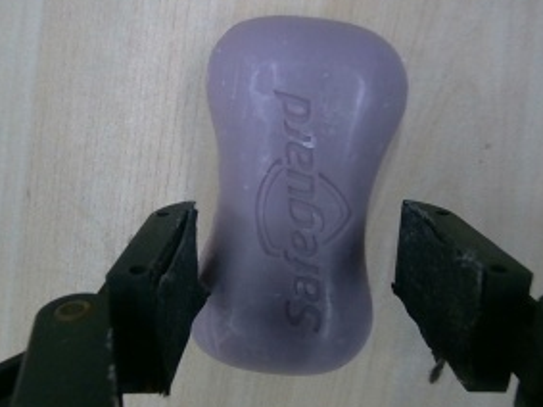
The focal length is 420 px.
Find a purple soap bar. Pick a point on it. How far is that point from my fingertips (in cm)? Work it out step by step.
Where the fingertips would meet: pixel (300, 229), depth ~ 11.4 cm
Purple soap bar: pixel (307, 75), depth ~ 9.6 cm
Ahead = object depth - fingertip depth = 9.6 - 11.4 = -1.8 cm
Right of the fingertips ~ 0.0 cm
Down from the fingertips ~ -3.6 cm
Distance = sqrt(ahead**2 + right**2 + down**2) = sqrt((-1.8)**2 + 0.0**2 + (-3.6)**2) = 4.0 cm
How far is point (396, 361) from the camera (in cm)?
13.8
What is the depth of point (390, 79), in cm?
10.1
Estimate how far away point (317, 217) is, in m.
0.100
